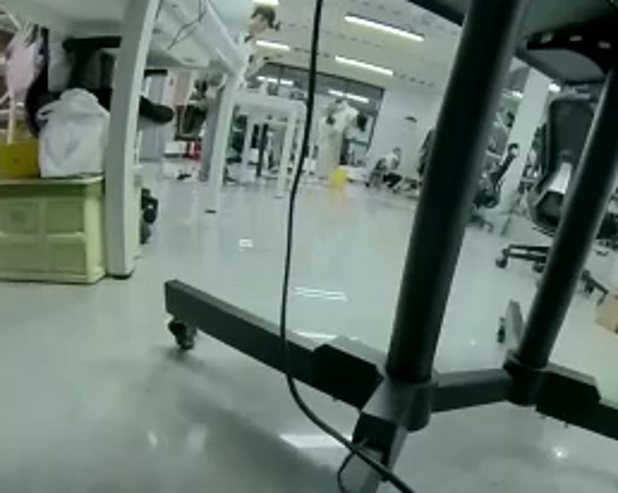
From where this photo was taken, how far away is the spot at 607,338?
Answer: 0.952 m
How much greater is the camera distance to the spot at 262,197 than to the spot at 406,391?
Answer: 2.549 m
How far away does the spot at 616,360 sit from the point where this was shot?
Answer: 0.770 m
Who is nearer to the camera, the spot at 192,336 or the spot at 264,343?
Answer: The spot at 264,343
